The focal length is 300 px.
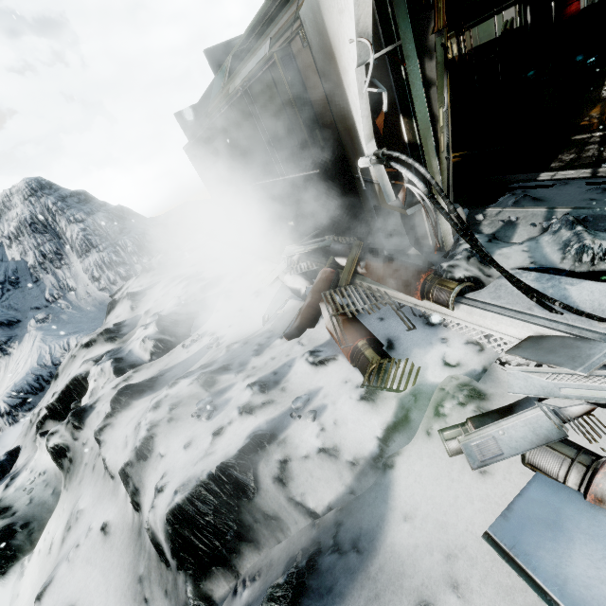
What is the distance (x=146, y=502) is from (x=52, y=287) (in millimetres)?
11893

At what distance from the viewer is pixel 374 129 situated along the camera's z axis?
3.38 m

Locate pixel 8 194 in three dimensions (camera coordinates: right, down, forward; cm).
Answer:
(-1195, -441, 1231)

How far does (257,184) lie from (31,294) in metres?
10.4

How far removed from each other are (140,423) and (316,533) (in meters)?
2.24

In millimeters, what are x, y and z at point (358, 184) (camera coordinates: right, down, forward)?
(664, -1426, 3635)

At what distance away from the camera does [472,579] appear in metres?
1.64

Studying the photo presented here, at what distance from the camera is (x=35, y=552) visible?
3.97 metres

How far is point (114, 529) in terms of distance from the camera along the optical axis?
2.99m

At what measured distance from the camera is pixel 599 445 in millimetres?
1797

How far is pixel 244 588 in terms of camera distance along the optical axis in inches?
82.9

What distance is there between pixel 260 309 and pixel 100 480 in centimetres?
301

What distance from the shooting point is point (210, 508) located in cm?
231

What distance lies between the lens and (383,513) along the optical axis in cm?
210

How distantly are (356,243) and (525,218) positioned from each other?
191 centimetres

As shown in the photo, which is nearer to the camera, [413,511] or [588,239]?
[413,511]

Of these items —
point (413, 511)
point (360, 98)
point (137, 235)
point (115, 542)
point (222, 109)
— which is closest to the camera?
point (413, 511)

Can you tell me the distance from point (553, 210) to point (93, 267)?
13.3 meters

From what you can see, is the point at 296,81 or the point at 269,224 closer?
the point at 296,81

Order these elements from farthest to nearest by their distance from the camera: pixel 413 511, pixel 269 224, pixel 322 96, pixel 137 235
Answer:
pixel 137 235 → pixel 269 224 → pixel 322 96 → pixel 413 511

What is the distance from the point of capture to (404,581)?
175 cm

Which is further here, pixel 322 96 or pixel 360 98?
pixel 322 96

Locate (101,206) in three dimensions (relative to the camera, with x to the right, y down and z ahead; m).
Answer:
(-8.64, -4.13, 13.01)
